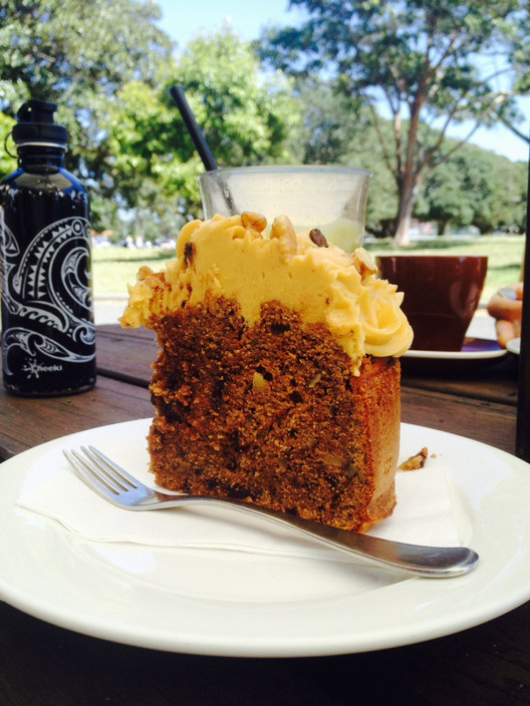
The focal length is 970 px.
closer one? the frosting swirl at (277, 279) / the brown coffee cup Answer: The frosting swirl.
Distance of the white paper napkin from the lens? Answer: 426 millimetres.
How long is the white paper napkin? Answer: 192 millimetres.
